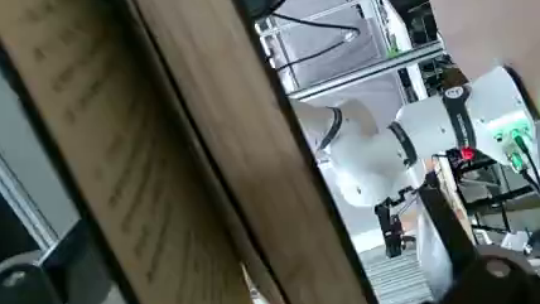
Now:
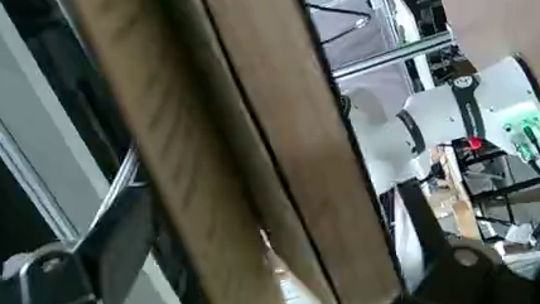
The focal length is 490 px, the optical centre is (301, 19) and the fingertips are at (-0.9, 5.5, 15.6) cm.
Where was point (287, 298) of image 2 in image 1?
out of view
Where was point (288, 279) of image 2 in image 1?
[258, 299]
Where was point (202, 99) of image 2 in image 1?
[165, 126]
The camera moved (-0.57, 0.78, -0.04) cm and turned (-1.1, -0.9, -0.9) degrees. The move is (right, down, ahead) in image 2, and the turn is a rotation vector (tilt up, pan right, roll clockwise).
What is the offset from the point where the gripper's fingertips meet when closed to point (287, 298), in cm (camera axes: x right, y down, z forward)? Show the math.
Match in image 1: out of view, so can't triangulate
Depth by eye ≈ 17.9 cm
Right of the camera = (x - centre x) * depth / focal length = (287 - 301) * 17.9 / 490 = -0.5 cm
Down from the camera = (y - centre y) * depth / focal length = (298 - 19) * 17.9 / 490 = 10.2 cm
Offset = (right, down, depth) - fingertips = (-0.5, 10.2, 17.9) - (-0.9, 5.5, 15.6) = (0.4, 4.7, 2.3) cm
Between the fingers? no
